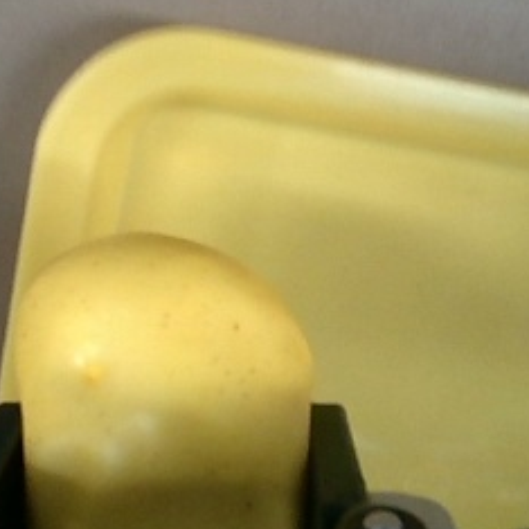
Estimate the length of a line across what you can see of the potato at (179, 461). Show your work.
True size ≈ 4.6 cm
Endpoints: (25, 461), (305, 461)
Size in the image = 305 - 25 = 280 px
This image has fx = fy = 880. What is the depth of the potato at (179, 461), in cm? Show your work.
Distance = focal length × true size / size in the image = 880 × 4.6 / 280 = 14.5 cm
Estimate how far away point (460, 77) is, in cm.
24.0
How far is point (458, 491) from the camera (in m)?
0.26
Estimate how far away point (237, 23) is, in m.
0.23
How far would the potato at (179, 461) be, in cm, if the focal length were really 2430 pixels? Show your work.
Distance = focal length × true size / size in the image = 2430 × 4.6 / 280 = 39.9 cm
